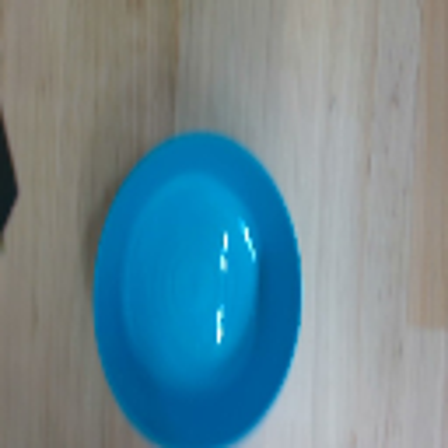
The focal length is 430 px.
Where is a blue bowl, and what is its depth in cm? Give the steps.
Pixel: (197, 267)
Opposite edges: (96, 290), (299, 290)
Size in the image = 299 - 96 = 203 px
Real size ≈ 12.7 cm
Depth = focal length × real size / size in the image = 430 × 12.7 / 203 = 26.9 cm
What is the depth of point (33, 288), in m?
0.266
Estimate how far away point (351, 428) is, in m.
0.290
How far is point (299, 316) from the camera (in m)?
0.277
